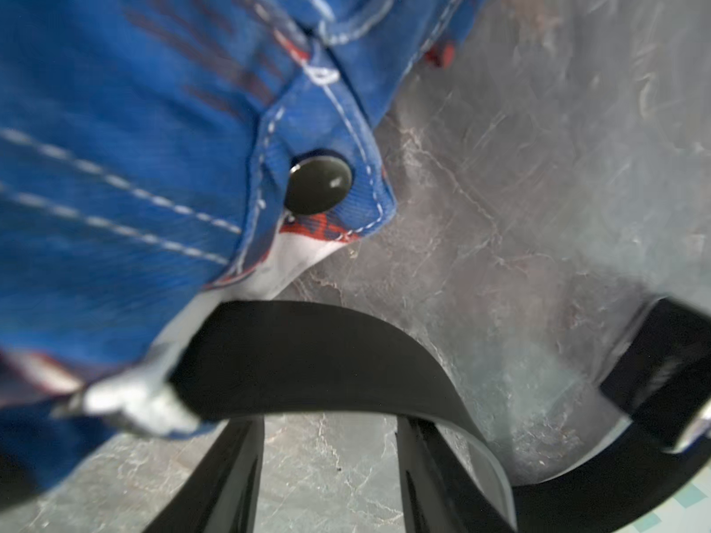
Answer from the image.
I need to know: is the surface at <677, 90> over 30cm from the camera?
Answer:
No
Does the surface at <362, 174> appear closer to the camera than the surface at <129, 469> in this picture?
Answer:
Yes
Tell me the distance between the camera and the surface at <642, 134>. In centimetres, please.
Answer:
12.2
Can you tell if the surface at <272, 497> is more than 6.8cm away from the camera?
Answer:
Yes
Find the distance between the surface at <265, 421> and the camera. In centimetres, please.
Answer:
12.5
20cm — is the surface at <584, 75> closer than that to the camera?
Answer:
Yes
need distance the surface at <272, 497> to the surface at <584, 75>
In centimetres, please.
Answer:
20.7
